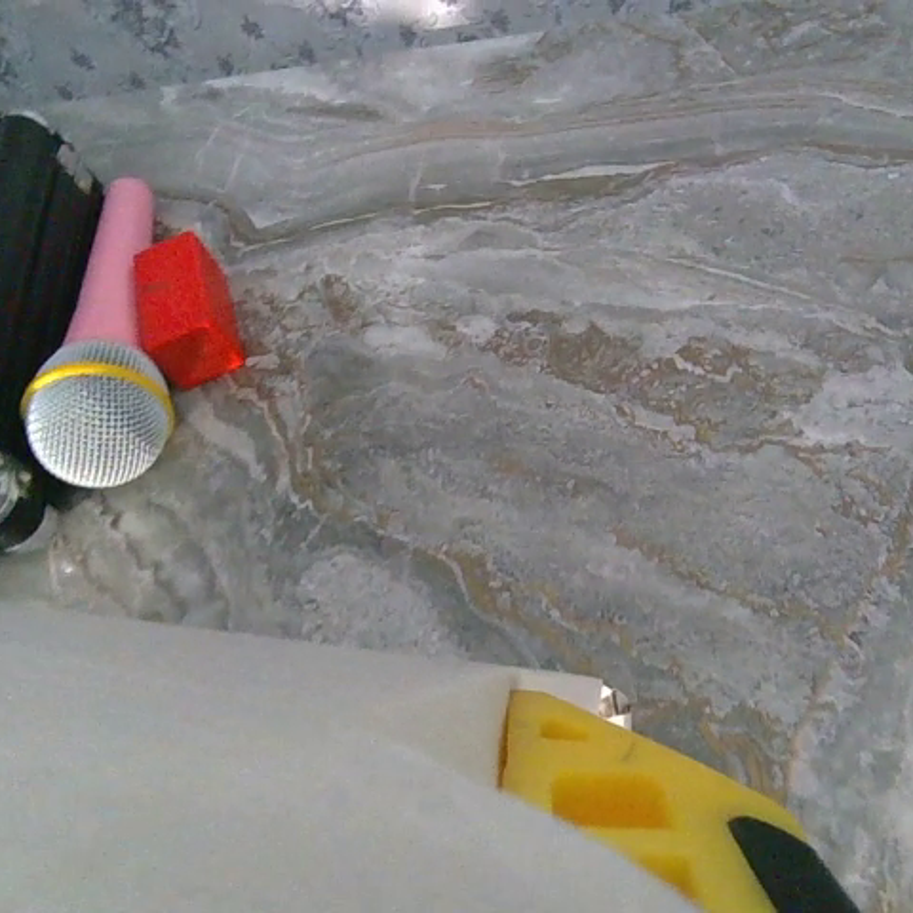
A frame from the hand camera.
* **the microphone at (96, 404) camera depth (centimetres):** 27
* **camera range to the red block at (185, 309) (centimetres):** 30
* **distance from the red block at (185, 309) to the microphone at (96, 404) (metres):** 0.06
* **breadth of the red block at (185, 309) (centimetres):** 4
